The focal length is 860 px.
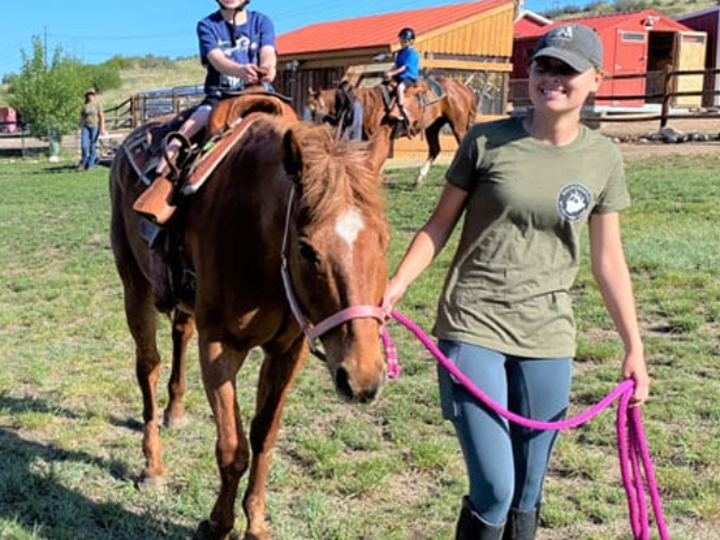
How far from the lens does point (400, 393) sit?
5681 millimetres

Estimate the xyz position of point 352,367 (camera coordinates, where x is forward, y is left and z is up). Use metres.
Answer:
(2.55, 0.02, -0.29)

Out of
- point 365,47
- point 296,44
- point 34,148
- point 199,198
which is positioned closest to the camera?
point 199,198

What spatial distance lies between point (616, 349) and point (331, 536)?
3261mm

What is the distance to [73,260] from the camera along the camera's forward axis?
10105mm

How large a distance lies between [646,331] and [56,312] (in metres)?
5.08

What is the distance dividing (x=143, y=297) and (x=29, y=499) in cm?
132

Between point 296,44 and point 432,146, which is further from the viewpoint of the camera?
point 296,44

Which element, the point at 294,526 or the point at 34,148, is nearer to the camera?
the point at 294,526

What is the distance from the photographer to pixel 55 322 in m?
7.53

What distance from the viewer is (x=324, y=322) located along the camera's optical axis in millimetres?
2651

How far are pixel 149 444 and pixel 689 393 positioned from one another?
3.31 meters

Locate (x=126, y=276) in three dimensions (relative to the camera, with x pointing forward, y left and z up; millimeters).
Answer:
(4968, 1376, -38)

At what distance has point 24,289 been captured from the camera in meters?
8.74

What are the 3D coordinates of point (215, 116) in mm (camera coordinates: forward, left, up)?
(3968, 675, 718)

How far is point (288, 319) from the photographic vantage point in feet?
11.2

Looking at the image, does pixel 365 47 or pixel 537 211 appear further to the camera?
pixel 365 47

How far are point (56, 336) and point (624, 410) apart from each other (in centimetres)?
546

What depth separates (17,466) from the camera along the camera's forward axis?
451 cm

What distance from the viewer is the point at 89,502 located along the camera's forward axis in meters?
4.15

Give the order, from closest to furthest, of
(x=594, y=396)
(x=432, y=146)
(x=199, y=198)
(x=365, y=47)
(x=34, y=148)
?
(x=199, y=198)
(x=594, y=396)
(x=432, y=146)
(x=365, y=47)
(x=34, y=148)

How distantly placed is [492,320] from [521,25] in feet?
113

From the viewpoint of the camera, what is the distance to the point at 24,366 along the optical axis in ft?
20.5
